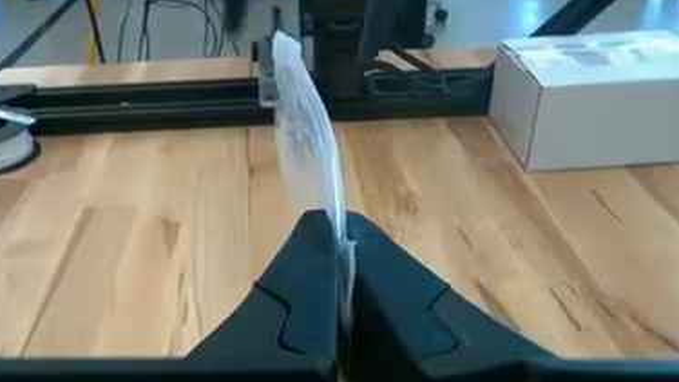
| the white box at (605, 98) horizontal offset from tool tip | right 0.241 m |
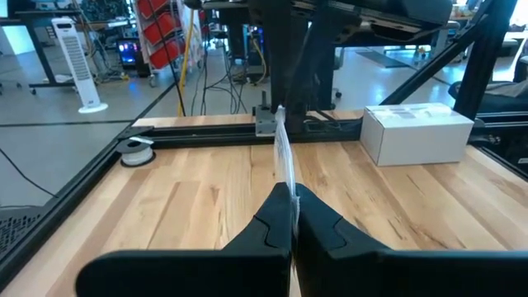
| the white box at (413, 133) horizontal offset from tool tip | right 0.242 m |
